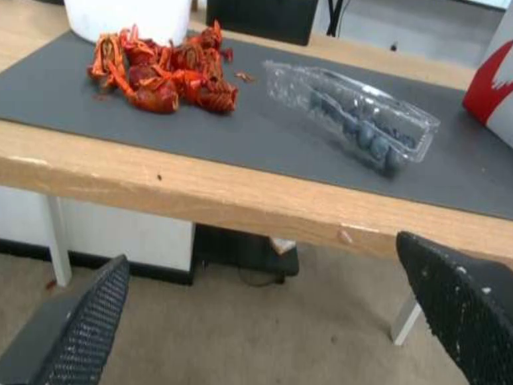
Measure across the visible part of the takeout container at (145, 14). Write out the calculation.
True span ≈ 18.4 cm
Edge pixels: (67, 14), (189, 14)
Apparent span = 189 - 67 = 122 px
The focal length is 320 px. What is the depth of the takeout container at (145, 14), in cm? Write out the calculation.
Distance = focal length · true span / apparent span = 320 · 18.4 / 122 = 48.3 cm
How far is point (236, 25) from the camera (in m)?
0.683
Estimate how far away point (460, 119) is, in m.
0.524
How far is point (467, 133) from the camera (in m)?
0.484
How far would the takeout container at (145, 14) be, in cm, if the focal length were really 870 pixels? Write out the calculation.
Distance = focal length · true span / apparent span = 870 · 18.4 / 122 = 131.2 cm
